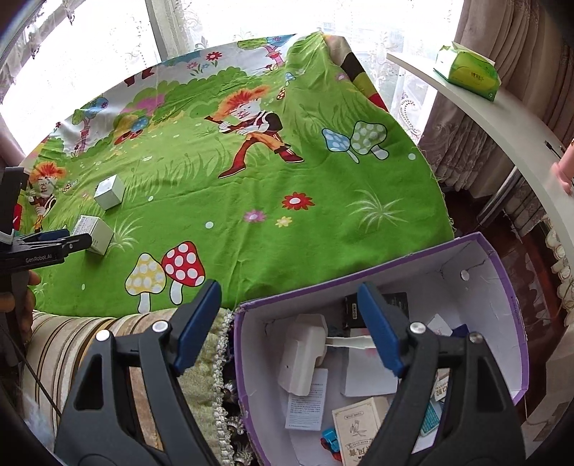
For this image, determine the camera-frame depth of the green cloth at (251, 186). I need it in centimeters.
27.3 cm

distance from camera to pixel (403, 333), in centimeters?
6.8 cm

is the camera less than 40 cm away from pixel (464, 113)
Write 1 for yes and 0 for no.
0

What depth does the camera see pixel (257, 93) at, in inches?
15.8 in

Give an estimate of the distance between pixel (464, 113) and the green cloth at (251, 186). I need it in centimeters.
85.3 cm

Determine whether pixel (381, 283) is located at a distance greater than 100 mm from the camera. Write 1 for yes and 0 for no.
1

